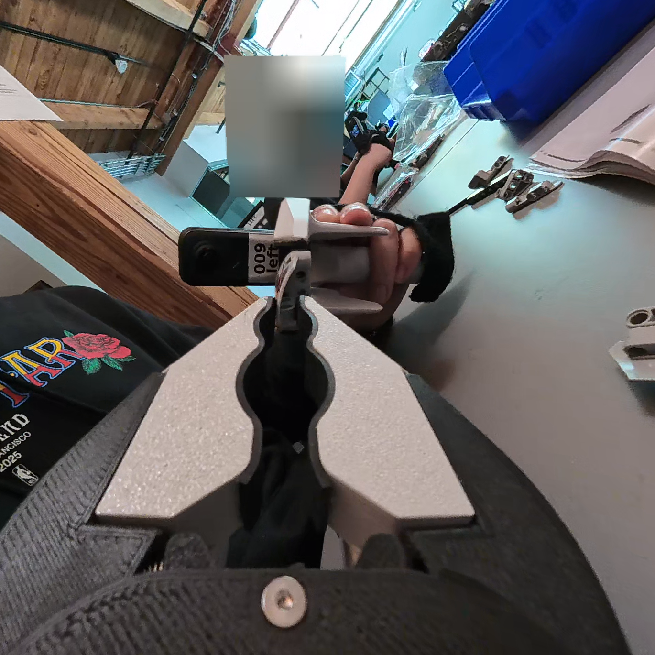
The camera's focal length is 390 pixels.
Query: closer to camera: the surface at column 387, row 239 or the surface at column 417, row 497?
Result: The surface at column 417, row 497.
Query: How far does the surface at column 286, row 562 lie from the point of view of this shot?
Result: Approximately 0.222 m.
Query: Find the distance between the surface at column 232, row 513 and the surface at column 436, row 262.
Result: Approximately 0.230 m.
